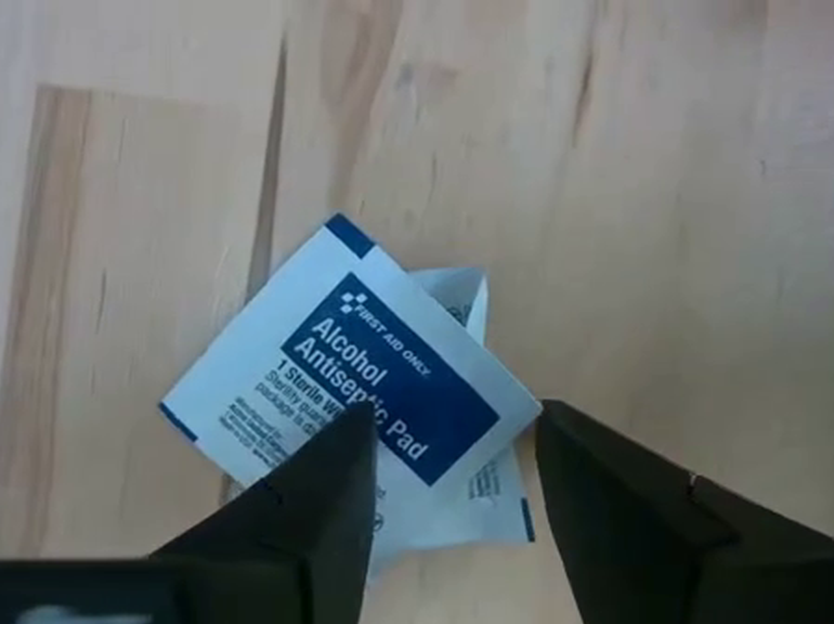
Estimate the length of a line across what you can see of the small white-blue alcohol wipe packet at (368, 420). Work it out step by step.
Real size ~ 5.1 cm
Edges: (246, 308), (455, 500)
Size in the image = sqrt((455 - 246)**2 + (500 - 308)**2) = 284 px
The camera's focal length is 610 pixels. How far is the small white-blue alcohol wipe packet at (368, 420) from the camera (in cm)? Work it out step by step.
Distance = focal length * real size / size in the image = 610 * 5.1 / 284 = 11.0 cm
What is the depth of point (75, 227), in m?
0.111
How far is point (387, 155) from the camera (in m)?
0.111
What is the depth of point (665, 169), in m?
0.112
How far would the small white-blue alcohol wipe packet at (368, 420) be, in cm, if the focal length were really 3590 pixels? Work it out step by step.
Distance = focal length * real size / size in the image = 3590 * 5.1 / 284 = 64.5 cm
